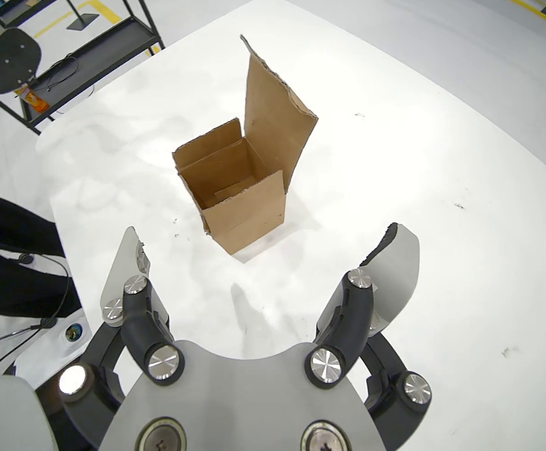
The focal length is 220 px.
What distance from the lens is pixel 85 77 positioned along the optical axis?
0.942 metres

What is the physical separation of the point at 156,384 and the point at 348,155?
12.05 inches

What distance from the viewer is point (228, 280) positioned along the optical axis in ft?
0.839

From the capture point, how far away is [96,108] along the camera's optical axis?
366 millimetres

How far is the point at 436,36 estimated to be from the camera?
128.5 cm

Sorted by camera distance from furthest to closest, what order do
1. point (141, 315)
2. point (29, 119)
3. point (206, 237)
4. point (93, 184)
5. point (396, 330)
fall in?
point (29, 119) > point (93, 184) > point (206, 237) > point (396, 330) > point (141, 315)

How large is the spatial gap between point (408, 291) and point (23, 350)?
1030 mm

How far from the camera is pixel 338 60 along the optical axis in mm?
352

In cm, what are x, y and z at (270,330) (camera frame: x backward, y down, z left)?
(-23.8, 11.3, 0.6)

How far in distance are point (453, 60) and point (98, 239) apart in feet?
6.239

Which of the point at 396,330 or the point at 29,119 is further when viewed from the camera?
the point at 29,119

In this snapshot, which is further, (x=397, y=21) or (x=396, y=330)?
(x=397, y=21)

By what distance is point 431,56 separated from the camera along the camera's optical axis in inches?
48.61

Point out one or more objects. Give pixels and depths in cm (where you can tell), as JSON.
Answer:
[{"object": "carton", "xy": [240, 194]}, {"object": "black rack", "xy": [97, 61], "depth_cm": 97.0}, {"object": "black stool", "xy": [8, 61]}]

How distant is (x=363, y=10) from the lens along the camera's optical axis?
1406mm

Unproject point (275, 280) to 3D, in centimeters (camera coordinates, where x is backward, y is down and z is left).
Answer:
(-25.3, 6.3, 0.1)

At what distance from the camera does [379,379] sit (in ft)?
0.261

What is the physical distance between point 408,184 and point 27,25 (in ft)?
13.294
